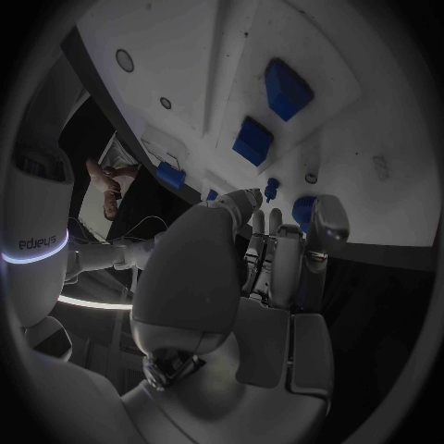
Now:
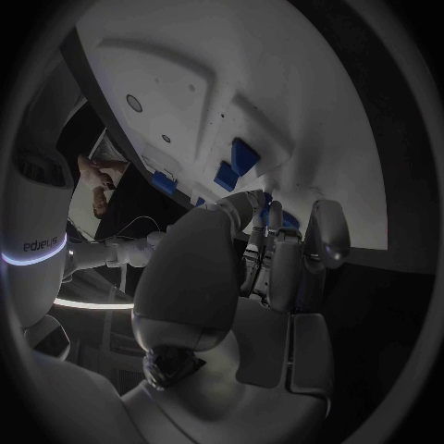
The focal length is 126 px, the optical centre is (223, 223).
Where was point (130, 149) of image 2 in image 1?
[134, 142]
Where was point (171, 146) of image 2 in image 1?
[173, 116]
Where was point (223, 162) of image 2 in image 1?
[246, 119]
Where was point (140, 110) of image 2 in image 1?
[131, 68]
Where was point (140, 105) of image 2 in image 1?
[131, 61]
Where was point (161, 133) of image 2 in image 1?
[159, 96]
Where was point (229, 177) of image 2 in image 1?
[258, 139]
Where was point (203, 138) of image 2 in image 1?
[216, 88]
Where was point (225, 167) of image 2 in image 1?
[249, 127]
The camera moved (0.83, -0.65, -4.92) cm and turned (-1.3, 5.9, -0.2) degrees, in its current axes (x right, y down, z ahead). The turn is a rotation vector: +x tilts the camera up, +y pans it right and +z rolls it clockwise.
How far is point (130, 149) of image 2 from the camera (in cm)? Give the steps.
Match in image 1: (134, 142)
Lens distortion: too large to triangulate
Depth by eye ≈ 25.9 cm
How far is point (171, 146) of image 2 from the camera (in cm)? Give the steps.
Match in image 1: (173, 116)
Lens distortion: too large to triangulate
Depth by eye ≈ 13.6 cm
